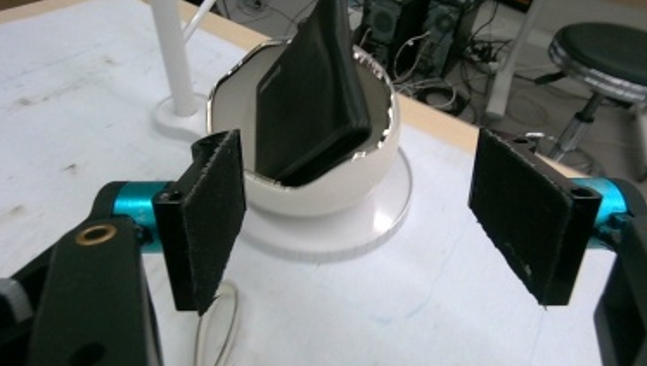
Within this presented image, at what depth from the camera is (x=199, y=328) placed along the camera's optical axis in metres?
0.230

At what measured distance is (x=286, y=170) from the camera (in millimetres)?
225

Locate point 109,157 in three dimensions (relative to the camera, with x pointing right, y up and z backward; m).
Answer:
(-0.185, 0.022, -0.327)

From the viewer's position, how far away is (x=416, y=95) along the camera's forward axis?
1.578 metres

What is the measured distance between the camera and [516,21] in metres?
2.194

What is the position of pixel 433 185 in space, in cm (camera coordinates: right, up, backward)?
(9.8, -0.2, -33.5)

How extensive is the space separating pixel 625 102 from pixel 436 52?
87.5 centimetres

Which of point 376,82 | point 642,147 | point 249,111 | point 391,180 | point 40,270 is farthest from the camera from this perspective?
point 642,147

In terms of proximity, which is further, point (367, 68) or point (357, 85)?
point (367, 68)

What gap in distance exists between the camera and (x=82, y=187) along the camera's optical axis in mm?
302

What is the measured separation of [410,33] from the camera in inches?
61.41

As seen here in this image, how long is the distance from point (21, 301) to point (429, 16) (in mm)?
1728

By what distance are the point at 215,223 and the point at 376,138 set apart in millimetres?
158

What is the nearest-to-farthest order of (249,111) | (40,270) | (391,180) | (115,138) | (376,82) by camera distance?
(40,270), (376,82), (249,111), (391,180), (115,138)

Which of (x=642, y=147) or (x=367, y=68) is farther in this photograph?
(x=642, y=147)

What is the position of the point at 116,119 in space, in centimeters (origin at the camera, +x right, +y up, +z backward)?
(-19.9, 6.1, -36.2)

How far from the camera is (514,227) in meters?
0.092

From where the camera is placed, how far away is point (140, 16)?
52.1 cm

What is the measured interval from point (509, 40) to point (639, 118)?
655 millimetres

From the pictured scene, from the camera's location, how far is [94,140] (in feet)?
1.116

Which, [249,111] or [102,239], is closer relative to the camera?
[102,239]

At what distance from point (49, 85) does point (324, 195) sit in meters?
0.350

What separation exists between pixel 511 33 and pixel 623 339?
228.2 centimetres
